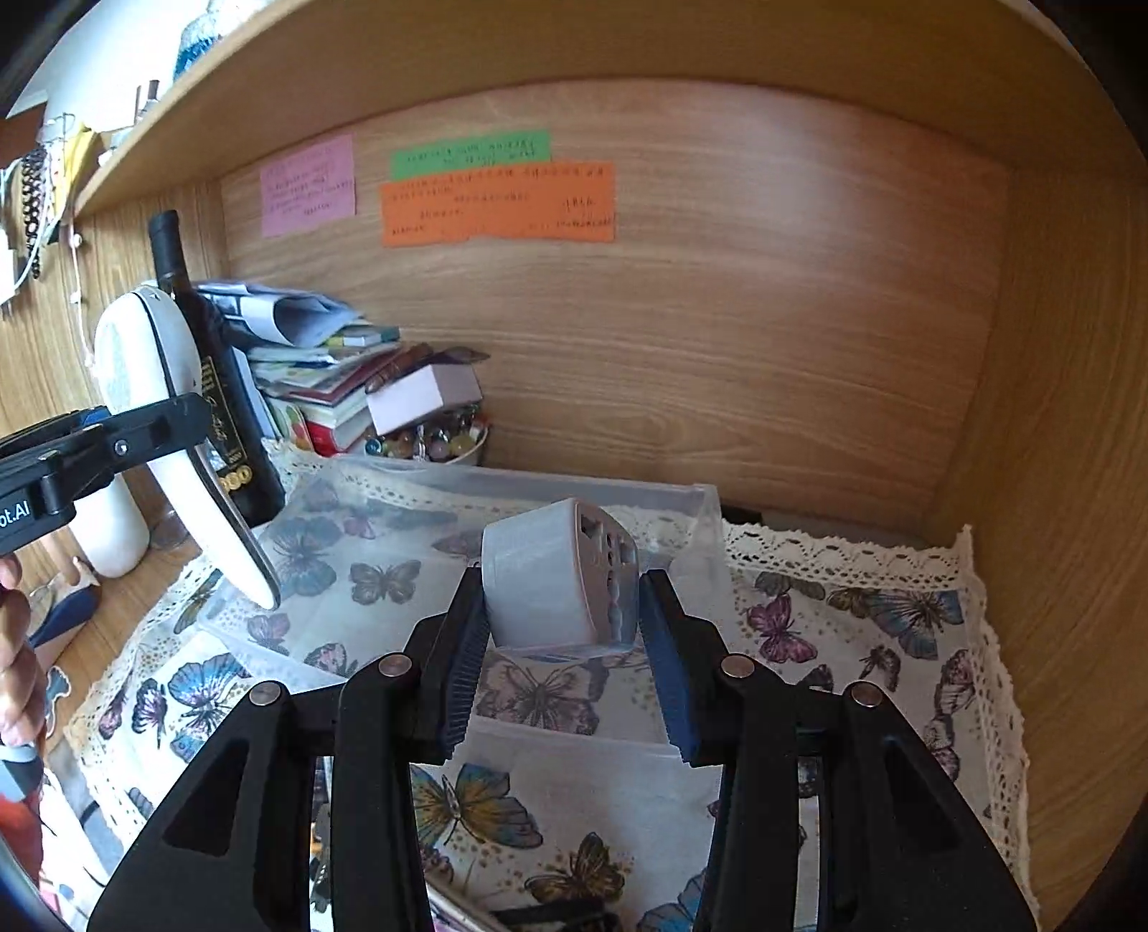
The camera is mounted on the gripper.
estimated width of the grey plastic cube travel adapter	0.04 meters
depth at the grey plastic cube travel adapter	0.10 meters
